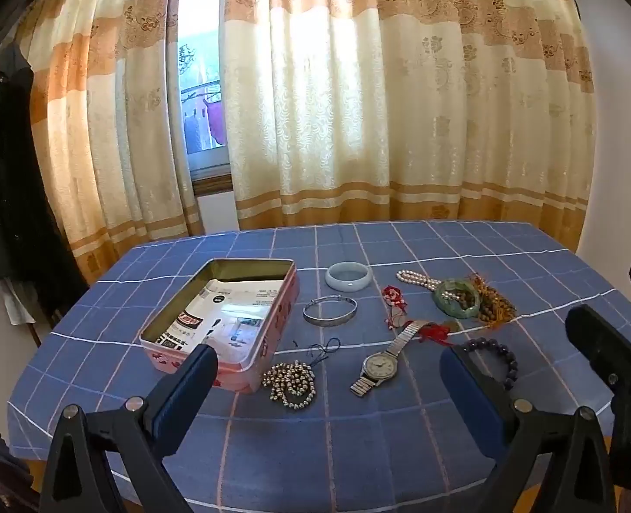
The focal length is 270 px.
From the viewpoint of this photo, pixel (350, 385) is 240 mm away.
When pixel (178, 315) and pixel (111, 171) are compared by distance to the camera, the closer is pixel (178, 315).
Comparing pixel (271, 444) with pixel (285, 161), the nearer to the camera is pixel (271, 444).
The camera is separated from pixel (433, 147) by 845 mm.
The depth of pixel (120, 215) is 883 mm.
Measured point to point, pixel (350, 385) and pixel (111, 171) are 1124 mm apart.
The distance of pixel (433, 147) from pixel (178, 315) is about 933 mm.
